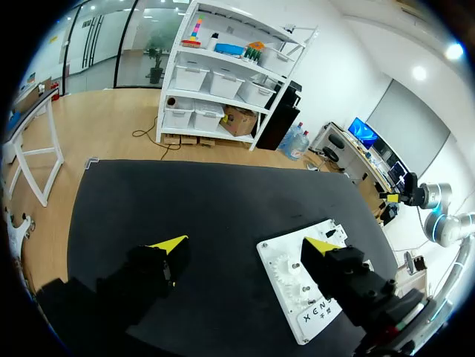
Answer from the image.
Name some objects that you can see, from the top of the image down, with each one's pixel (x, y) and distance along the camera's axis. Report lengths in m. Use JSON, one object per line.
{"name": "white storage bin", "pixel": [271, 59], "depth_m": 1.096}
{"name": "white metal shelf", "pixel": [252, 66], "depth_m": 1.105}
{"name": "white storage bin", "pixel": [190, 75], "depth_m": 1.026}
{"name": "white storage bin", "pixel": [225, 84], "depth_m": 1.168}
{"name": "white storage bin", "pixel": [257, 94], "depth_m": 1.327}
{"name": "white metal shelf", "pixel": [203, 94], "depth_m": 1.178}
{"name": "white storage bin", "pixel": [208, 114], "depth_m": 1.384}
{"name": "white storage bin", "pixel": [178, 117], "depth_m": 1.281}
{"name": "cardboard box", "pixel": [237, 121], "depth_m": 1.519}
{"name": "computer monitor", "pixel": [360, 130], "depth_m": 2.308}
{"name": "large plastic water bottle", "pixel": [293, 130], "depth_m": 2.029}
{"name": "white metal shelf", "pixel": [220, 132], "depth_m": 1.590}
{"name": "cardboard box", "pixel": [168, 138], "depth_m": 1.388}
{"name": "cardboard box", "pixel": [185, 139], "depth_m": 1.446}
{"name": "cardboard box", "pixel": [205, 140], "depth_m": 1.544}
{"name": "large plastic water bottle", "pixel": [297, 147], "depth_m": 2.028}
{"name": "black office chair", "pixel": [329, 153], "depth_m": 1.981}

